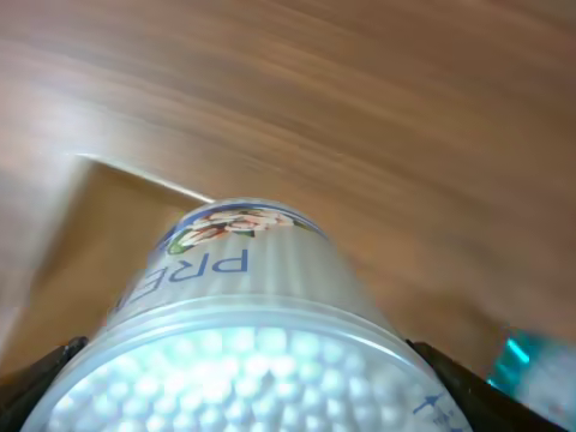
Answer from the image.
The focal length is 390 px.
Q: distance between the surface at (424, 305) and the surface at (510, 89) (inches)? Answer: 9.8 in
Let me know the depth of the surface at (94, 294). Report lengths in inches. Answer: 14.2 in
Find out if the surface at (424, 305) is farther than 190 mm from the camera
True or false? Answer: true
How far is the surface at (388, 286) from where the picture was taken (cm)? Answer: 38.3 cm
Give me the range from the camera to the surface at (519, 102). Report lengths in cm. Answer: 42.7 cm
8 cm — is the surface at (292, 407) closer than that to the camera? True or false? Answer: true
